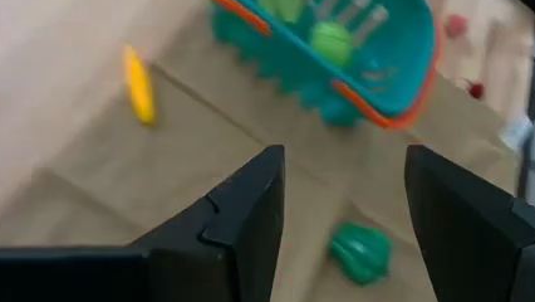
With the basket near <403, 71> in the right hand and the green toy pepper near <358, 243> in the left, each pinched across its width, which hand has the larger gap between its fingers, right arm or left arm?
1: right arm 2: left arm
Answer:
1
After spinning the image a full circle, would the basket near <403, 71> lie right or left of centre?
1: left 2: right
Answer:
2
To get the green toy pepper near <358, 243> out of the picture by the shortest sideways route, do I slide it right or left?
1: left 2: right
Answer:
2
